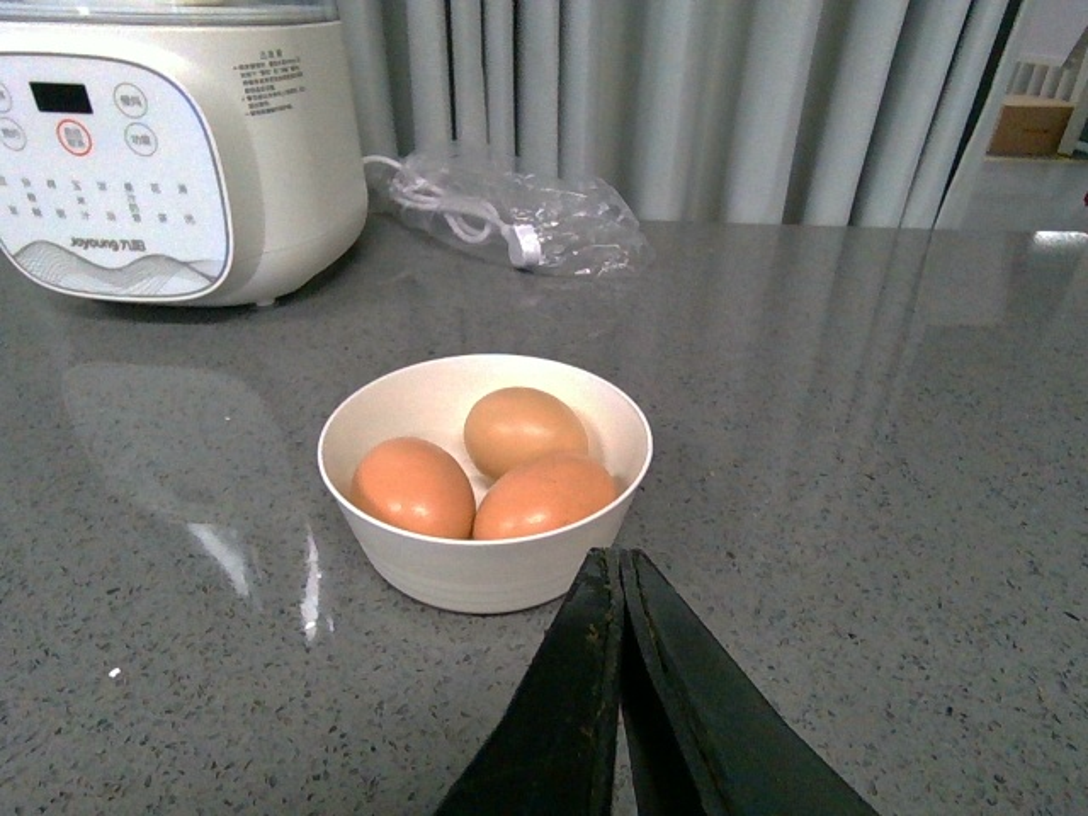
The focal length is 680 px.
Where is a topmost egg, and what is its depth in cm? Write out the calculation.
Position in the image: (515, 425)
Endpoints: (464, 443), (574, 412)
Apparent span = √((574 - 464)² + (443 - 412)²) = 114 px
True span ≈ 4.6 cm
Depth = focal length · true span / apparent span = 680 · 4.6 / 114 = 27.4 cm
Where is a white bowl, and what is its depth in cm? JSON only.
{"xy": [425, 400], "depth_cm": 28.6}
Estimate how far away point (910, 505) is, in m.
0.29
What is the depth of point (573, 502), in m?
0.22
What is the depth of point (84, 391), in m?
0.36
